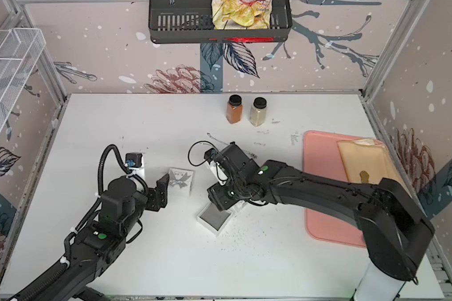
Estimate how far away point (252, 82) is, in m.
1.244
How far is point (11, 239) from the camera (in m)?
0.932
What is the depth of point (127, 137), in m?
1.103
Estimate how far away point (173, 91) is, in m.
1.267
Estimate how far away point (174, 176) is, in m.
0.962
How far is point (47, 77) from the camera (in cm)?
117.4
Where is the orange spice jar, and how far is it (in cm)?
(234, 109), 108.0 cm
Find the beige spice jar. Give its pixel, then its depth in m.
(258, 111), 1.074 m
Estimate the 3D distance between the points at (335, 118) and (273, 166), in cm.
61.3
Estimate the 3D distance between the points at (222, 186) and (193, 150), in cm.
15.7
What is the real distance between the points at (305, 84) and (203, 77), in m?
0.401
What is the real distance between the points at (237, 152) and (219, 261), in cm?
33.8
